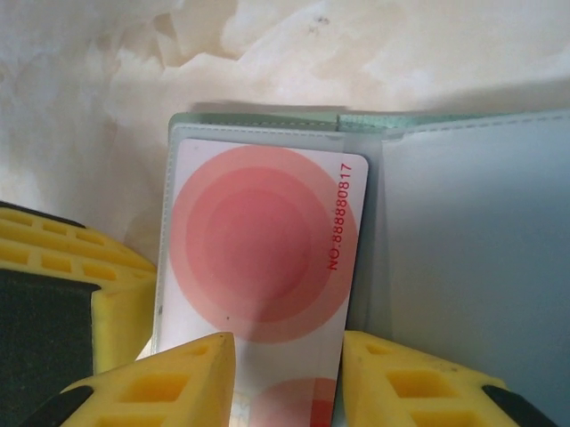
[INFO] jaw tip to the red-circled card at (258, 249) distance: 2.8cm
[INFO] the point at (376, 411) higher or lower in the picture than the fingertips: lower
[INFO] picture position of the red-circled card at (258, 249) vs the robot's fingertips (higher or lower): higher
